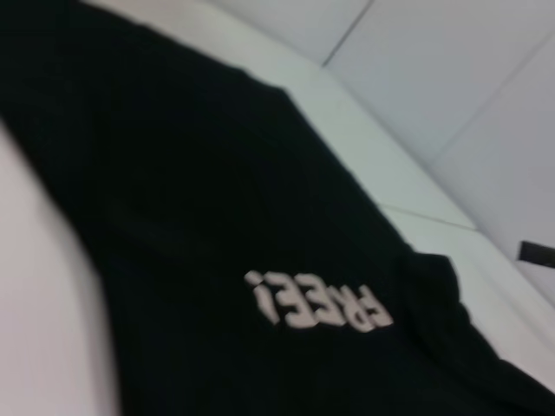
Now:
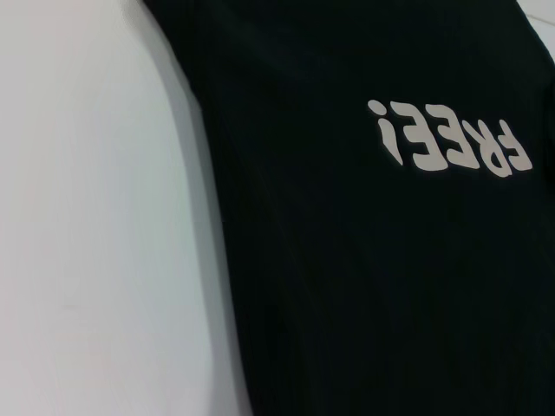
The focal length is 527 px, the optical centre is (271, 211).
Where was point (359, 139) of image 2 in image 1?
[239, 302]
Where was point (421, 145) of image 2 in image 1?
[293, 306]
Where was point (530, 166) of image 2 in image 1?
[390, 322]
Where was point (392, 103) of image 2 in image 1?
[268, 273]
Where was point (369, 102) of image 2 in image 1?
[248, 273]
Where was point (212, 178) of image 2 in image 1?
[107, 338]
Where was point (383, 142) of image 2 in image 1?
[260, 304]
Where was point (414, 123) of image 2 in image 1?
[287, 288]
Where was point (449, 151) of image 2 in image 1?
[318, 310]
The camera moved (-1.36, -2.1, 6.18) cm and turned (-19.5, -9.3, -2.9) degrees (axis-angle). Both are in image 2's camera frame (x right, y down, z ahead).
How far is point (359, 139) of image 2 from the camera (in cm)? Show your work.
Match in image 1: (239, 302)
Lens distortion: small
Corrected for the turn = (239, 302) rotated by (19.5, 9.3, 2.9) degrees = (326, 121)
Parallax in x = 326 - 359 = -33 px
Pixels from centre = 326 - 271 = 55 px
Depth = (focal length × move right - pixels from centre × move ahead) / parallax = (527 × (-1.36) - 55 × 6.18) / (-33) = (-716.72 - 339.9) / (-33) = -1056.62 / (-33) = 32.0 cm
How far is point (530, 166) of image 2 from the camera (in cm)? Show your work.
Match in image 1: (390, 322)
Lens distortion: small
Corrected for the turn = (390, 322) rotated by (19.5, 9.3, 2.9) degrees = (481, 150)
Parallax in x = 481 - 530 = -49 px
Pixels from centre = 481 - 271 = 210 px
Depth = (focal length × move right - pixels from centre × move ahead) / parallax = (527 × (-1.36) - 210 × 6.18) / (-49) = (-716.72 - 1297.8) / (-49) = -2014.52 / (-49) = 41.1 cm
